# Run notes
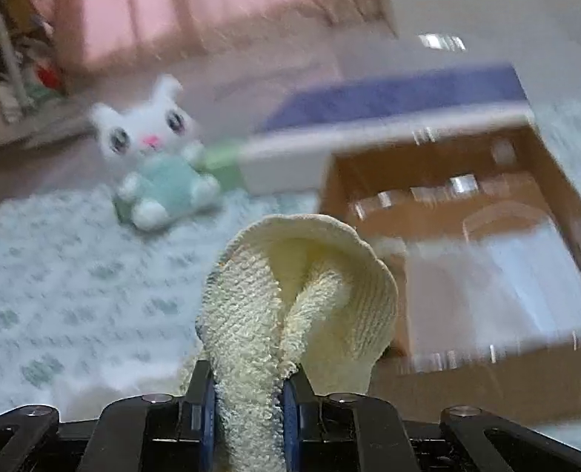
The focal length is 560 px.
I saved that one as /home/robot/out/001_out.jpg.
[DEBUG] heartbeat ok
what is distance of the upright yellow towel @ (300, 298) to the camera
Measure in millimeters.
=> Roughly 146 mm from the viewpoint.
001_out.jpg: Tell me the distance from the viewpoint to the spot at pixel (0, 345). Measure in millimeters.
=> It's 508 mm away.
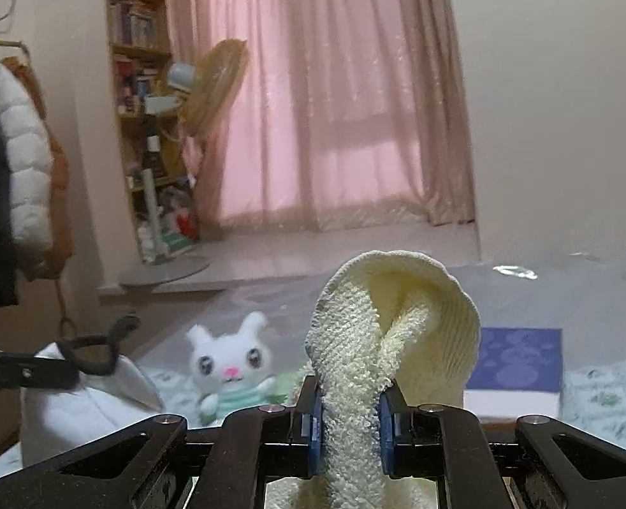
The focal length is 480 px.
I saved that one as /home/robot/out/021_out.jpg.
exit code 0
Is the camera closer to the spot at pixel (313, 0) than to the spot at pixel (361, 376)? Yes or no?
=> No
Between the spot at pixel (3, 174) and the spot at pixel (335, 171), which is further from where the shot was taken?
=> My answer is the spot at pixel (335, 171).
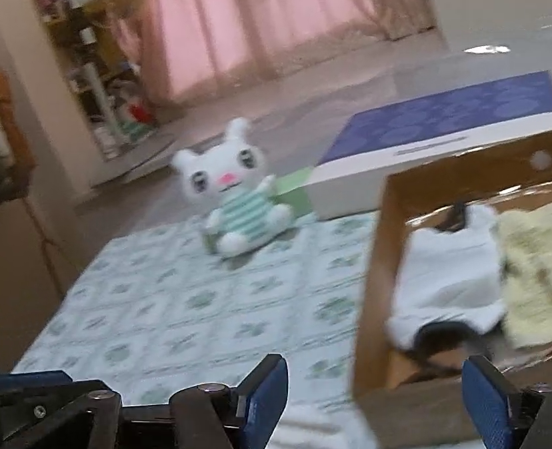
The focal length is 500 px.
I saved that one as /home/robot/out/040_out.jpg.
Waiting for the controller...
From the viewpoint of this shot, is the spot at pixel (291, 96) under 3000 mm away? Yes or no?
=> Yes
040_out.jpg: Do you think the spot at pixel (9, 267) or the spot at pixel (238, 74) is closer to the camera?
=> The spot at pixel (9, 267), by the look of it.
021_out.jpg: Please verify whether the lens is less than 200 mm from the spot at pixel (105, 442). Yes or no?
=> Yes
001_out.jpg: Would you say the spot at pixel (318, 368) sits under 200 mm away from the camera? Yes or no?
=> Yes
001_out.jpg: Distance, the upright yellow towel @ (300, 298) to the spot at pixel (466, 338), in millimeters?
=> 249 mm
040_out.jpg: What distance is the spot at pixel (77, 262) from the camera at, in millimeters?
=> Looks like 1863 mm.
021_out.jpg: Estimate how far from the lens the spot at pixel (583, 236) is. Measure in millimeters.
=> About 1261 mm.
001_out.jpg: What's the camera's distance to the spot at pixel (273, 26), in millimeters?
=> About 2111 mm.
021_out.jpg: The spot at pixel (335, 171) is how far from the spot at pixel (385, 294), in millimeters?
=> Somewhere around 2104 mm.
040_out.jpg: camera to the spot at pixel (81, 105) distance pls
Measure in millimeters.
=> Roughly 1991 mm from the viewpoint.
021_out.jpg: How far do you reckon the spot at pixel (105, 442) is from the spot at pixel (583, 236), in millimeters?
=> About 1449 mm apart.
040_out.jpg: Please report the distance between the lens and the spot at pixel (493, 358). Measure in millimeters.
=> Somewhere near 334 mm.
